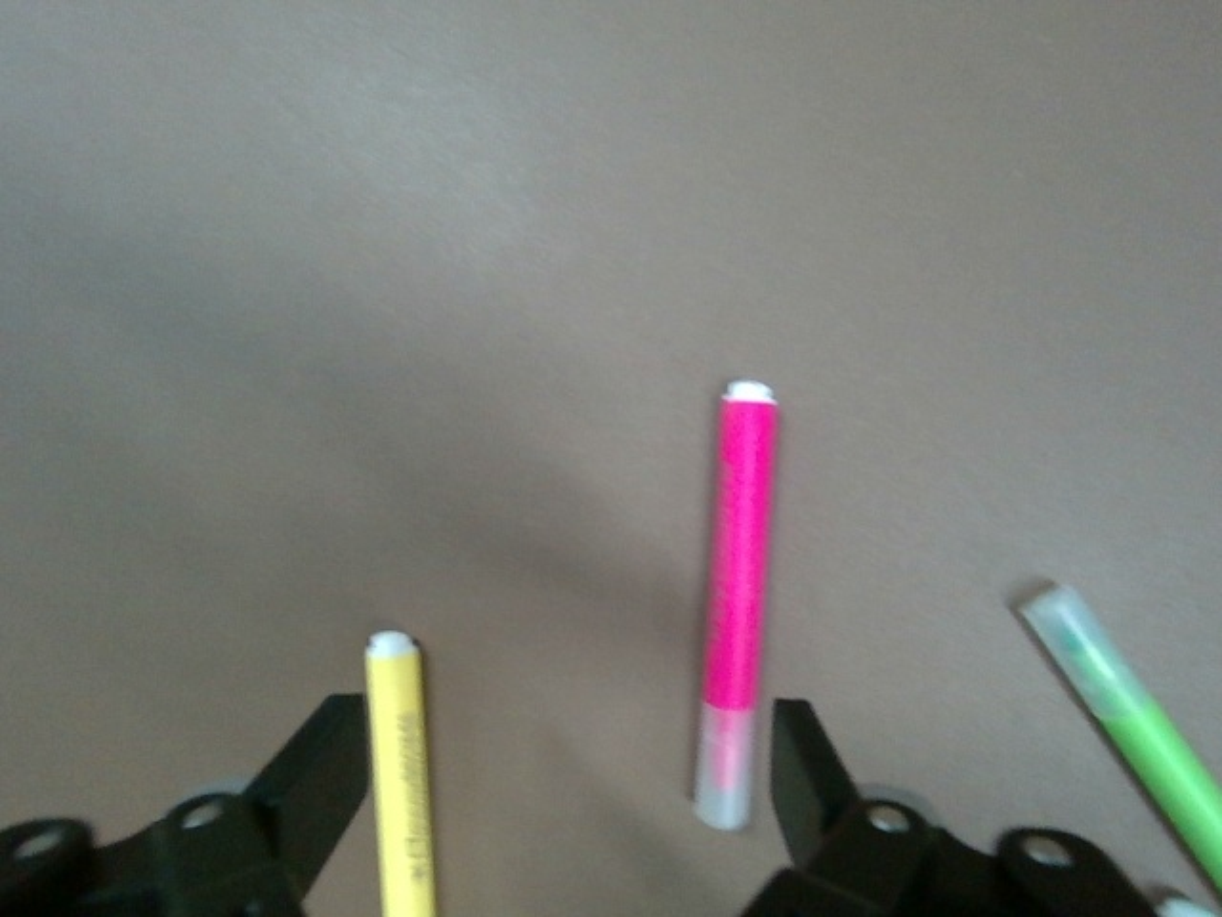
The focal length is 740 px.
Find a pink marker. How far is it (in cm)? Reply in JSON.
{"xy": [736, 595], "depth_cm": 21.8}
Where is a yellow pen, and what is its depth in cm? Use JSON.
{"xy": [398, 767], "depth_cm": 23.2}
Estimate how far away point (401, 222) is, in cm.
24.9
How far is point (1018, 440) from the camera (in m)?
0.215
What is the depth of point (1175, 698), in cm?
20.7
